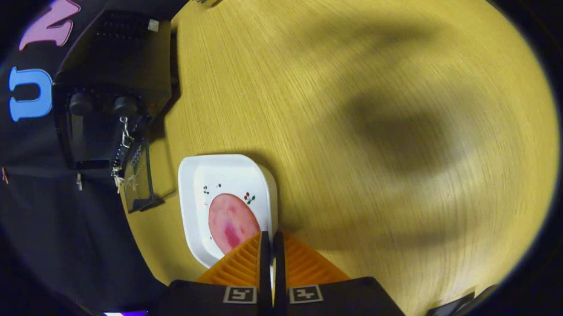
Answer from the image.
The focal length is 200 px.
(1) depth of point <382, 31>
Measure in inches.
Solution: about 4.5 in
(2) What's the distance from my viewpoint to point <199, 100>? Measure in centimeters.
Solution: about 21.2 cm
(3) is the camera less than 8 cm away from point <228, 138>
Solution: no
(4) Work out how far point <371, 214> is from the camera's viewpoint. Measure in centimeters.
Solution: about 13.3 cm
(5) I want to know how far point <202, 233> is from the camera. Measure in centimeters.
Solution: about 21.5 cm
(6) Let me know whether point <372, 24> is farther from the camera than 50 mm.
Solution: yes
